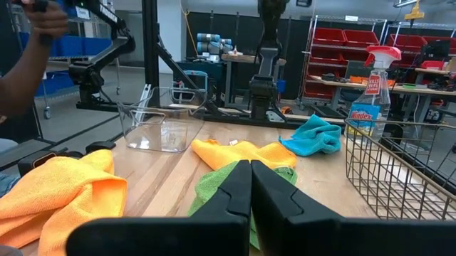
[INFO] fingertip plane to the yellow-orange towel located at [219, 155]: 32.6 cm
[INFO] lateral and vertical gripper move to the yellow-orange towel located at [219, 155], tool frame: left 3.1 cm; down 16.0 cm
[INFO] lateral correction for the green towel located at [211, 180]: left
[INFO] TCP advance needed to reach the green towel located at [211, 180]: 17.2 cm
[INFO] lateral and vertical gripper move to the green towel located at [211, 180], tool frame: left 3.5 cm; down 12.0 cm
